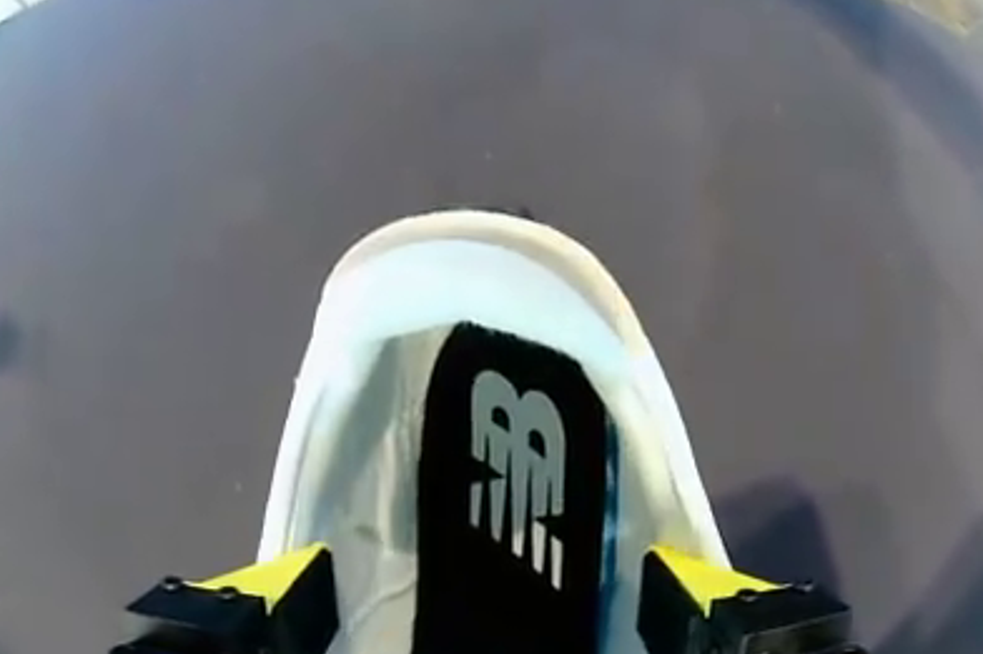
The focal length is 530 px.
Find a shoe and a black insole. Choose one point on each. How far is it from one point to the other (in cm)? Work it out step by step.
Shoe: pixel (520, 484), depth ≈ 11.5 cm
Black insole: pixel (512, 417), depth ≈ 11.7 cm
Gap across the image ≈ 1.5 cm
Depth gap = 11.7 − 11.5 = 0.2 cm
Total distance = √(gap across the image² + depth gap²) = √(1.5² + 0.2²) = 1.5 cm
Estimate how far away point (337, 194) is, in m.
0.21
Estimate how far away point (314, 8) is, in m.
0.24
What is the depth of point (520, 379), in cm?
11.7
